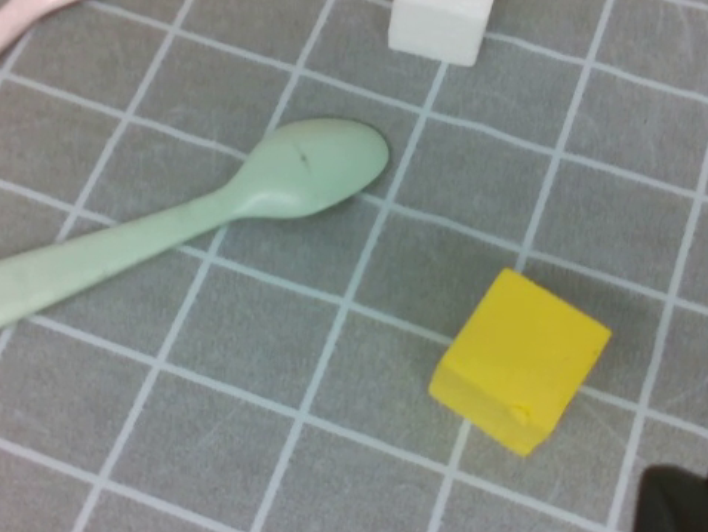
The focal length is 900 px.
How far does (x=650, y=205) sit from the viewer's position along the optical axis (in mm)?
308

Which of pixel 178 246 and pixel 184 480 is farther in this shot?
pixel 178 246

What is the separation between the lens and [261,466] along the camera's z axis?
10.59 inches

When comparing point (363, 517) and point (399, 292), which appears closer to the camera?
point (363, 517)

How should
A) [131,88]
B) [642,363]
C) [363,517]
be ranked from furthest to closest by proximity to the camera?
1. [131,88]
2. [642,363]
3. [363,517]

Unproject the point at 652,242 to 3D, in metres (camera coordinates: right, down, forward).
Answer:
(0.099, -0.008, 0.302)

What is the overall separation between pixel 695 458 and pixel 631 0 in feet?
0.566

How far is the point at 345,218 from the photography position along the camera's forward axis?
0.303 metres

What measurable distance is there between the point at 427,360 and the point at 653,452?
0.073 m

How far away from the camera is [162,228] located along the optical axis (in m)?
0.293

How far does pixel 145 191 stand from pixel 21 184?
0.042 meters

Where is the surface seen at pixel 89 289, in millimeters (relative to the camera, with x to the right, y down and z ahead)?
(-86, 8, 291)

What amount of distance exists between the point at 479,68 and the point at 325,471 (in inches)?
6.14

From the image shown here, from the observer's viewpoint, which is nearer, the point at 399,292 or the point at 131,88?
the point at 399,292

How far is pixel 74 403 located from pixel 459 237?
13.5 cm

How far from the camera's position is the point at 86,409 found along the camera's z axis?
0.902 ft

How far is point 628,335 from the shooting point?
289mm

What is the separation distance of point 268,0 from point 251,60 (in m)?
0.027

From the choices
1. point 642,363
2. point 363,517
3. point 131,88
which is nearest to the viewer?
point 363,517

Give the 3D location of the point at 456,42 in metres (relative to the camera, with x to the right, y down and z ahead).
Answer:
(0.036, -0.078, 0.319)

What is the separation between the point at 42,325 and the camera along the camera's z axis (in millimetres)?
286

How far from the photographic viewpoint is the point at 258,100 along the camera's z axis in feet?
1.054

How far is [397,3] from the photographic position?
311 mm
